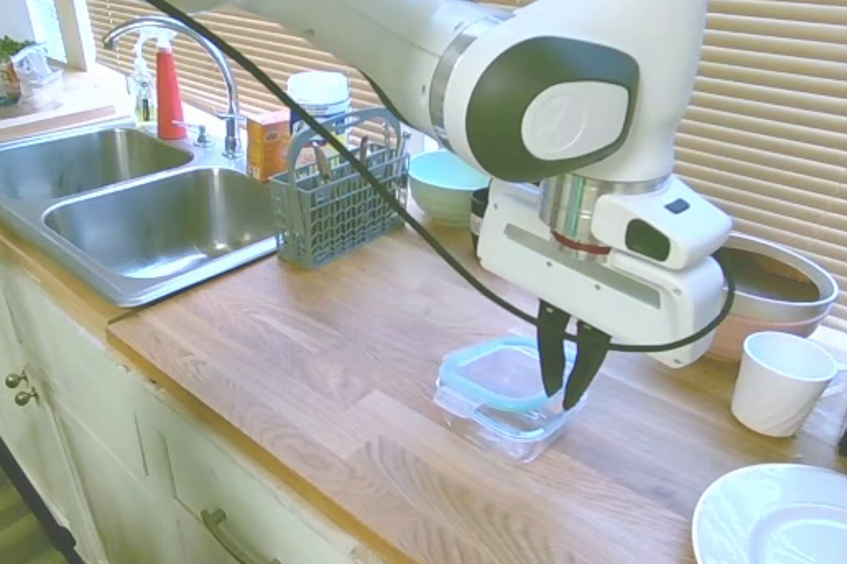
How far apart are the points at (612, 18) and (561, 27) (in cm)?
3.3
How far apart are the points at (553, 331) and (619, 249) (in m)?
0.116
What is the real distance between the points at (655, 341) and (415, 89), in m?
0.240
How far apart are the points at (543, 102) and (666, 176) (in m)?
0.130
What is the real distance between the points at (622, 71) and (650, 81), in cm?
4.0
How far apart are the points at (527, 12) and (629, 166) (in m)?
0.121
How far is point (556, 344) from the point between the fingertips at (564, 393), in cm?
5.5
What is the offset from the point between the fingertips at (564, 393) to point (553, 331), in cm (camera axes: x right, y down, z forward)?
-1.8, -5.7, -2.8
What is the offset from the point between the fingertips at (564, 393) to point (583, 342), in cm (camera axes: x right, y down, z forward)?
-0.1, -4.9, -4.9
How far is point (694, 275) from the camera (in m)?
0.408
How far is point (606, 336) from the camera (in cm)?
50.4
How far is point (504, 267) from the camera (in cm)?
54.5
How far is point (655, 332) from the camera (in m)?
0.446
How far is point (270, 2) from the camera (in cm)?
37.3
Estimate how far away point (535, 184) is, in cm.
50.6
